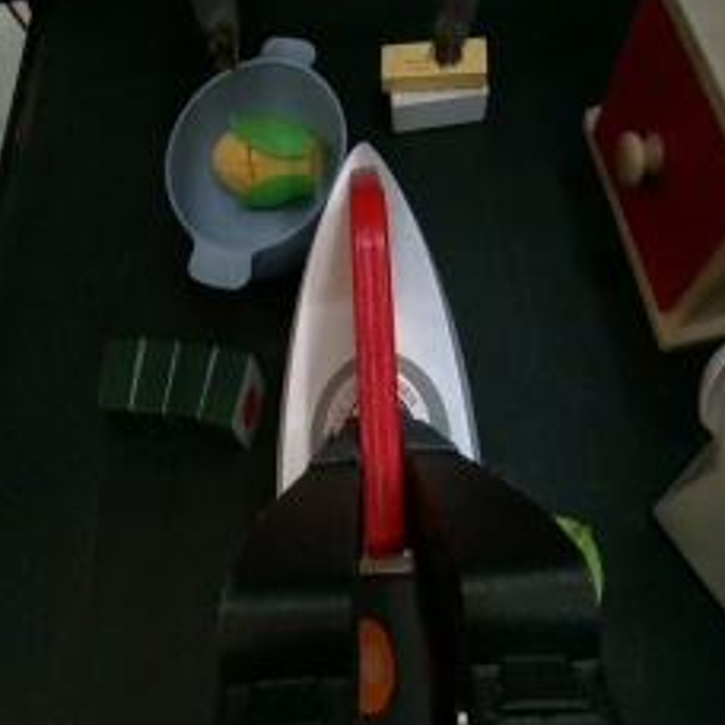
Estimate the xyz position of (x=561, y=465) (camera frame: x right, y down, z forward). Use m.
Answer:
(0.116, 0.045, 0.292)

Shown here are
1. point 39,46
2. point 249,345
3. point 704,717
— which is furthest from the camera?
point 39,46

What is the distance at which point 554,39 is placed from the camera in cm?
41.0

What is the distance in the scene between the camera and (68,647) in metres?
0.28

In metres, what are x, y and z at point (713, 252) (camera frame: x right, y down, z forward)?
(0.180, -0.042, 0.256)

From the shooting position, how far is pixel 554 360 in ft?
1.03

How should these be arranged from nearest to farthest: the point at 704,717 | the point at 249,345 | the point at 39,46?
1. the point at 704,717
2. the point at 249,345
3. the point at 39,46

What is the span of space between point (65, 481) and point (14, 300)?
0.407ft

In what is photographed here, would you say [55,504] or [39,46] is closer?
[55,504]

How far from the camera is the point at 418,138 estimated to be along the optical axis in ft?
1.25

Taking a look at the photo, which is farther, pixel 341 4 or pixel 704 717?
pixel 341 4

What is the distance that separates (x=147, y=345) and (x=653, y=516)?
0.30 meters

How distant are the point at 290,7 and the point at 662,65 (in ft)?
0.99

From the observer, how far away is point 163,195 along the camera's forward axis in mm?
388

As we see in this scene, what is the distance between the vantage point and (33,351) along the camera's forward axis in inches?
13.82

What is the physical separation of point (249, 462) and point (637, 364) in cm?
24.7

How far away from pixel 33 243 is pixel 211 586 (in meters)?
0.26

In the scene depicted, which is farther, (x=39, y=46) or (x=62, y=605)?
(x=39, y=46)

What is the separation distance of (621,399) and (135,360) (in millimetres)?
295

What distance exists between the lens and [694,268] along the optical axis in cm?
27.1

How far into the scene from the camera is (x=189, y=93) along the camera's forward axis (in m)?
0.42

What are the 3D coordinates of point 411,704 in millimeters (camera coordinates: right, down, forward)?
(26, 137, 264)

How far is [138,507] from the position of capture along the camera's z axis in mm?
309
